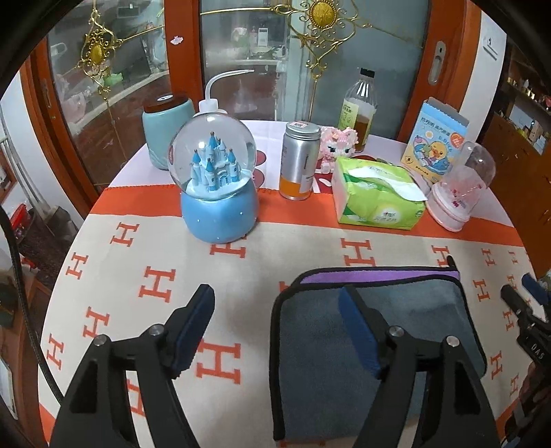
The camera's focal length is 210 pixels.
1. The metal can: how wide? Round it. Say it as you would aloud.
five centimetres
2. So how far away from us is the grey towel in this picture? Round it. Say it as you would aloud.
twenty-one centimetres
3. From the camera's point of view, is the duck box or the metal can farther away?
the duck box
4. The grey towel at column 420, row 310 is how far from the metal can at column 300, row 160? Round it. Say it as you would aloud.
twenty-six centimetres
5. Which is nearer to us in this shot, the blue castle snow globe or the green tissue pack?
the blue castle snow globe
